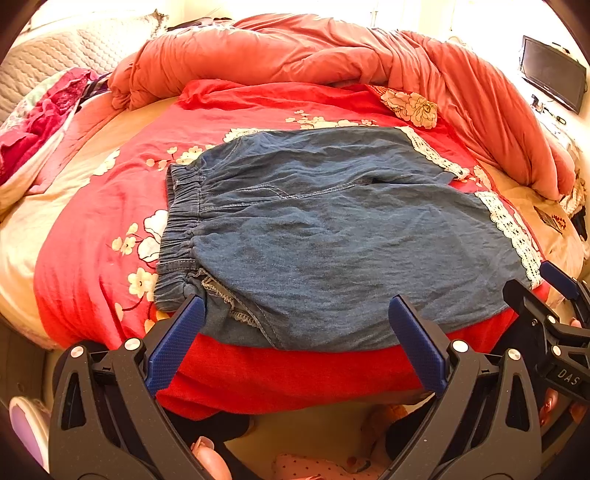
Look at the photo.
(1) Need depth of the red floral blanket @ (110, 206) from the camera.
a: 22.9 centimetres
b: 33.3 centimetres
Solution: a
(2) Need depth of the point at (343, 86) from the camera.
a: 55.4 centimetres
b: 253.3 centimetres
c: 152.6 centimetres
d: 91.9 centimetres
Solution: a
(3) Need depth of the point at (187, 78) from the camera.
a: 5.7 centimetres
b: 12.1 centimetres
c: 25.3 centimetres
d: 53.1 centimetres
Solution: d
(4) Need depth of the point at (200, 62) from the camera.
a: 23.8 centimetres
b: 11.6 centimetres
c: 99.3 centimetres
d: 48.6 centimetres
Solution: d
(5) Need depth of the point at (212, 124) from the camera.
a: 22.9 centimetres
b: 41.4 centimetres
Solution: b
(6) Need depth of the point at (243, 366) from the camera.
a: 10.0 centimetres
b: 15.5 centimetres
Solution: b
